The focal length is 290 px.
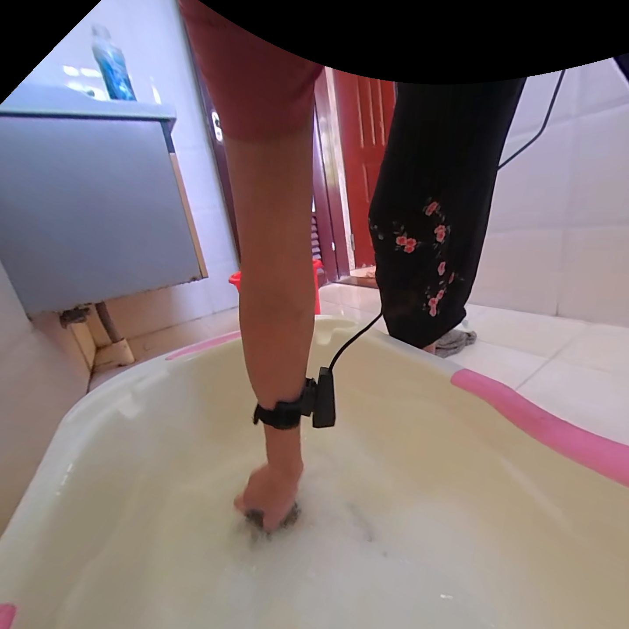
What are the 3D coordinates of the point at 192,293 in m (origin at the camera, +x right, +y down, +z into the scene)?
(-0.636, -0.110, 1.512)

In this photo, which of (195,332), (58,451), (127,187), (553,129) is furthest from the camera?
(195,332)

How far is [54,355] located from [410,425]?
1104mm

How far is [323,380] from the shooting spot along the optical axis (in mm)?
355

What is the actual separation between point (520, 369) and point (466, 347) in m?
0.150

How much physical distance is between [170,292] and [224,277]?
373 millimetres

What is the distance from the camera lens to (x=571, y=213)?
0.809m

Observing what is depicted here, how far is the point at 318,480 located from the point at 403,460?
5.46 inches

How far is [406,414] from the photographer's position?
0.487 metres

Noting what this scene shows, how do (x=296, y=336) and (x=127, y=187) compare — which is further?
(x=127, y=187)

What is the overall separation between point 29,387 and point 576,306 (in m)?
1.575

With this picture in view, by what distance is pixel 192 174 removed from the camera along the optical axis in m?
1.465

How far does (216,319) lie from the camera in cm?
165.2

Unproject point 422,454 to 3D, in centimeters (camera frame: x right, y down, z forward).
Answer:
(16.7, 21.6, 44.9)

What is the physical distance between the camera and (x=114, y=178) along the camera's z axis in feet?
3.453

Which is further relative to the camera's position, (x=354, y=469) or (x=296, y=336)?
(x=354, y=469)

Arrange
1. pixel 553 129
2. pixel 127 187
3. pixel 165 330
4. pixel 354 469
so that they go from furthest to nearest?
pixel 165 330 → pixel 127 187 → pixel 553 129 → pixel 354 469

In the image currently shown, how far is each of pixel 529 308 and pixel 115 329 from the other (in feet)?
4.849

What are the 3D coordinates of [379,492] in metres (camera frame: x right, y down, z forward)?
(0.099, 0.270, 0.441)

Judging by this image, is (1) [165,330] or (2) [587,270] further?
(1) [165,330]

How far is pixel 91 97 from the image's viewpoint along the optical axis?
2.605ft

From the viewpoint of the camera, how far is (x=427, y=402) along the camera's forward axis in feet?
1.576

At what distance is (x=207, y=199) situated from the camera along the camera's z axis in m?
1.553
